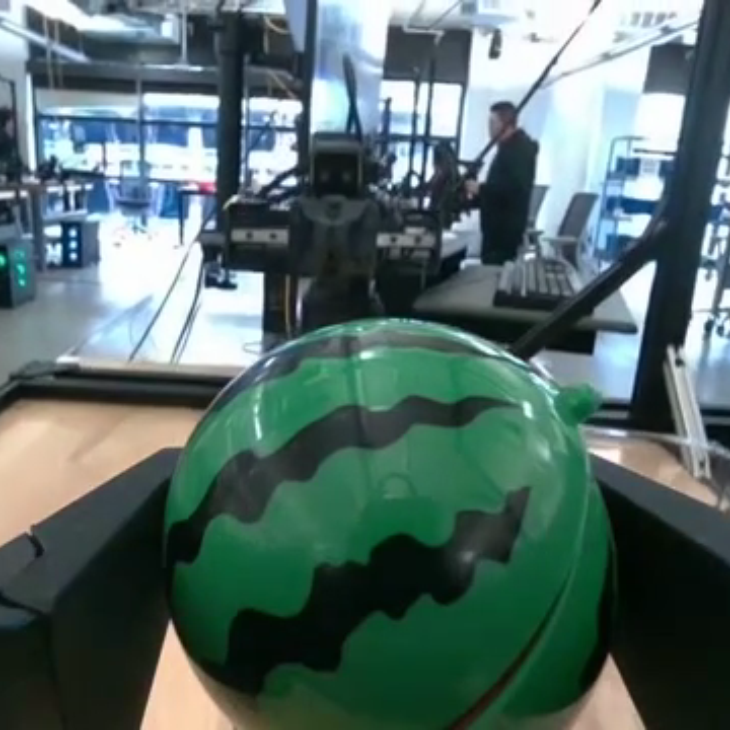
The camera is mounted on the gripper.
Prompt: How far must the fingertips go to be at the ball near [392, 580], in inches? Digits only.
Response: 1.7

